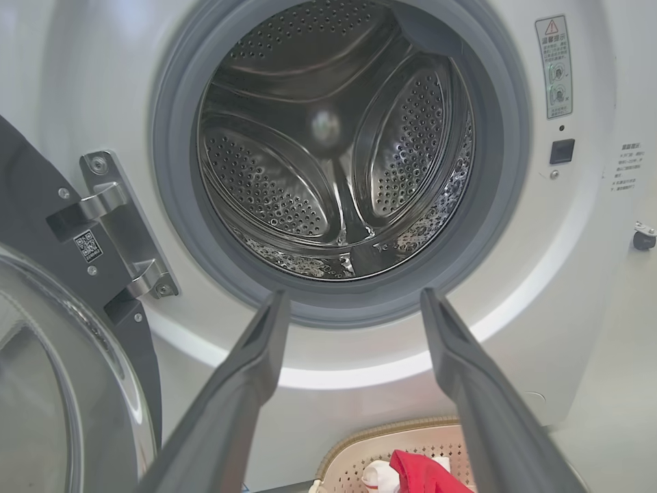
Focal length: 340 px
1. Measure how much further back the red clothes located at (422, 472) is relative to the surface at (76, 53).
The difference in camera distance, the red clothes located at (422, 472) minus the surface at (76, 53), is 9.2 cm.
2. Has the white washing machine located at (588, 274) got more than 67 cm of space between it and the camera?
No.
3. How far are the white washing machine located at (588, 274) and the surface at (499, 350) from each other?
The Euclidean distance from the white washing machine located at (588, 274) to the surface at (499, 350) measures 12.1 cm.
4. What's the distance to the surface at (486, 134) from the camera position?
The depth of the surface at (486, 134) is 28.1 cm.
